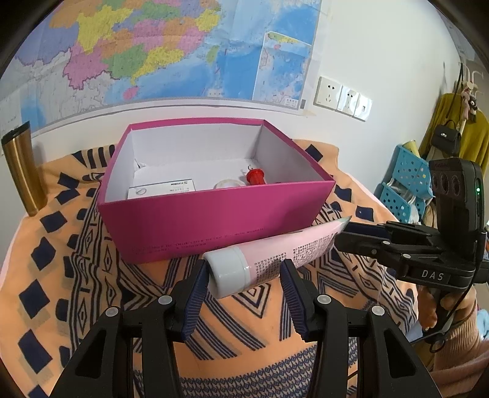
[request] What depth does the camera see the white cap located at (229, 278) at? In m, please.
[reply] About 0.107m.
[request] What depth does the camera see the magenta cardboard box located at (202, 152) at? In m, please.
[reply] About 0.391m.
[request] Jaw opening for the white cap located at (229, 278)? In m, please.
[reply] About 0.024m.
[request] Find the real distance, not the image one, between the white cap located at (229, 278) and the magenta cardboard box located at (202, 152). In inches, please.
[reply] About 13.6in.
